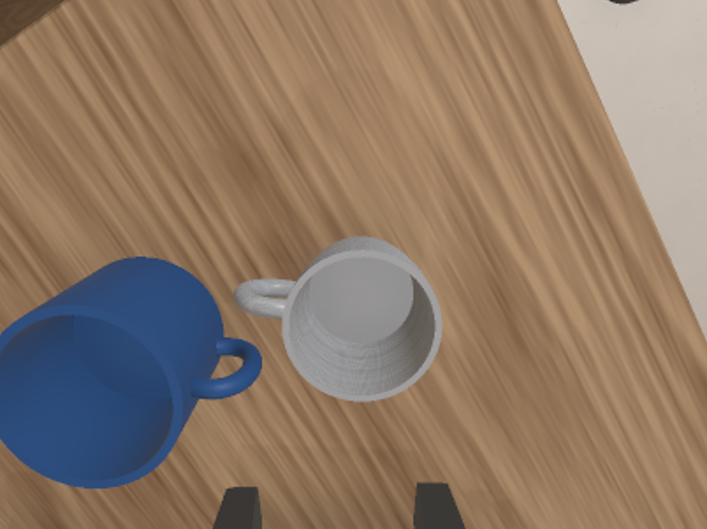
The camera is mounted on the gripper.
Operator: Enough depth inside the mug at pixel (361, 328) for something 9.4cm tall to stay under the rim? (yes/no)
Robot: no
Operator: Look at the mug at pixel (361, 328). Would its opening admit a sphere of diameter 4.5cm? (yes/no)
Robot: yes
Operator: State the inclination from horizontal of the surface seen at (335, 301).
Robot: about 0°
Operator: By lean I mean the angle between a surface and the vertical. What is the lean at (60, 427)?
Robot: about 0°
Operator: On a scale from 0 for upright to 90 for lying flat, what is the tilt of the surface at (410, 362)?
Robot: about 3°
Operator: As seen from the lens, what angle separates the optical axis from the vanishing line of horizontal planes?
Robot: about 77°
